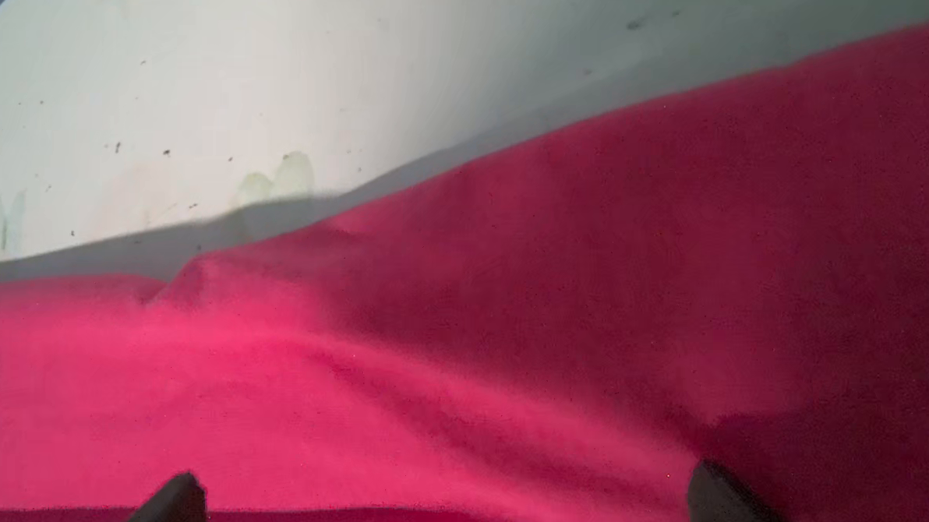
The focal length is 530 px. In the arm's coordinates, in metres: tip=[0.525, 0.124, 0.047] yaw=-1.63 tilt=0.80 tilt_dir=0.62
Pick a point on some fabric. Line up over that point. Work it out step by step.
Fabric: at (808, 276)
Where the gripper would land: (478, 460)
Error right in the image ≈ 0.059 m
Error up in the image ≈ 0.037 m
Image right, in the arm's axes = (cos(yaw), sin(yaw)) = (cos(-1.63), sin(-1.63)) = (-0.059, -0.998)
Image up, in the arm's axes = (-sin(yaw), cos(yaw)) = (0.998, -0.059)
Move = error right * image right + error up * image up = 0.059 * (-0.059, -0.998) + 0.037 * (0.998, -0.059) = (0.033, -0.061) m
Goal = tip + move = (0.525, 0.124) + (0.033, -0.061) = (0.558, 0.063) m
Length of the move = sqrt(0.033^2 + (-0.061)^2) = 0.069 m
Lined up already (within 0.02 m)? 0.069 >= 0.02, so no
